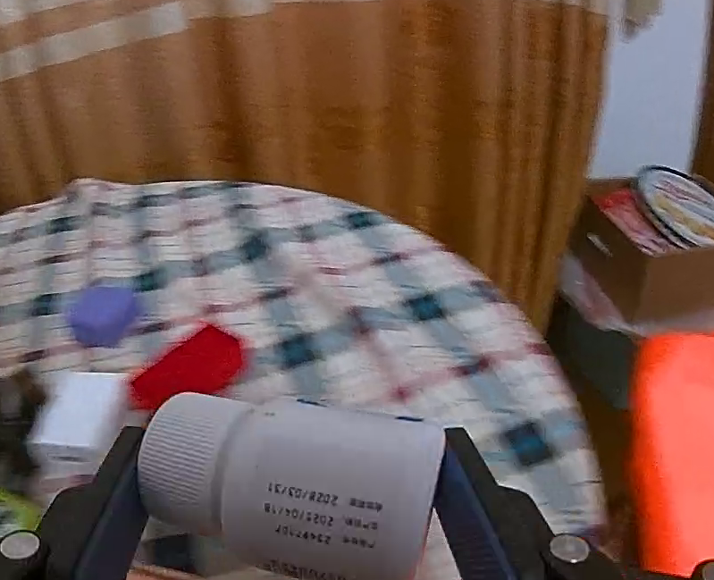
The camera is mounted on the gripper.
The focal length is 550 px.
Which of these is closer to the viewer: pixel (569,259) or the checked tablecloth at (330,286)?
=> checked tablecloth at (330,286)
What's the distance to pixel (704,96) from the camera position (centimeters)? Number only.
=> 105.4
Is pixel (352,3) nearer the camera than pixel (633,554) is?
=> No
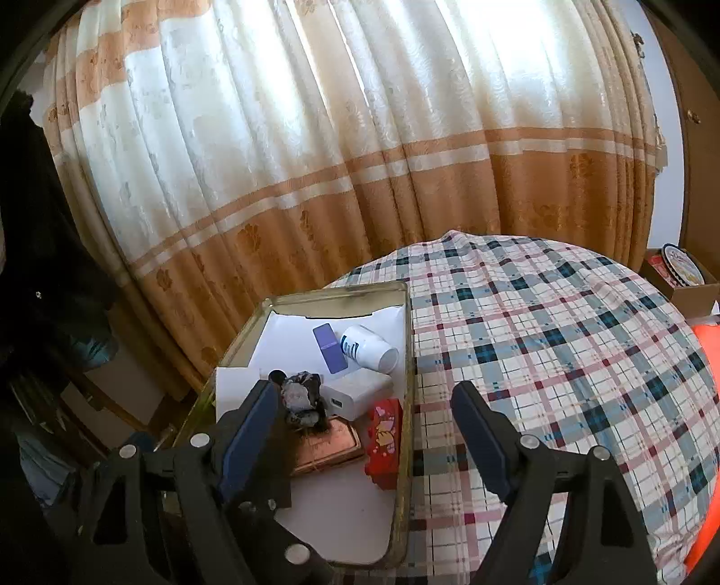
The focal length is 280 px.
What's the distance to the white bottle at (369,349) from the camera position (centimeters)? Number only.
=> 25.4
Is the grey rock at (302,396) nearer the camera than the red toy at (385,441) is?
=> No
